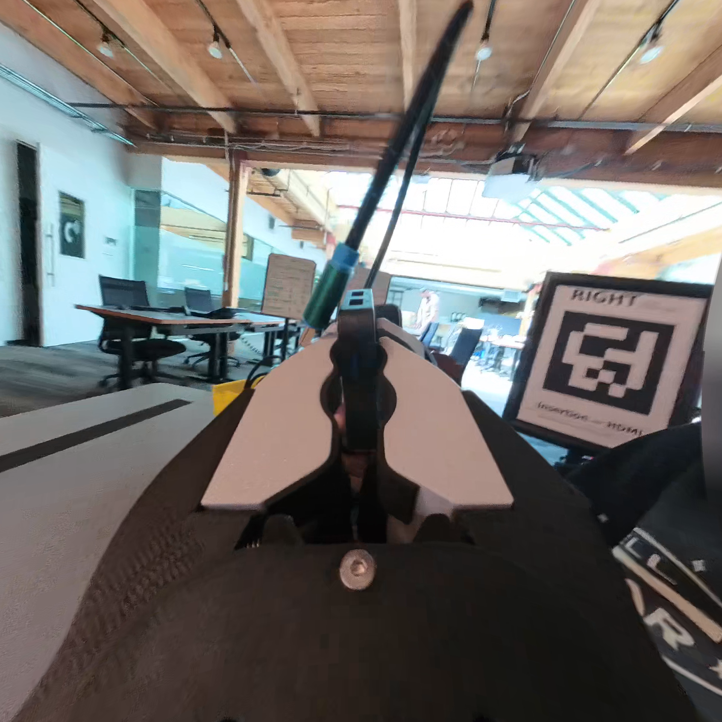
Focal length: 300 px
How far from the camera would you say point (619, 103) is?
about 309.6 cm
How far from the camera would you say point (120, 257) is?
about 487.4 cm
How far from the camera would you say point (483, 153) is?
about 377.2 cm
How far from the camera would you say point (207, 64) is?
about 339.7 cm
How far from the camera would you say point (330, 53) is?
about 301.4 cm
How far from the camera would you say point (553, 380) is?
about 54.7 cm
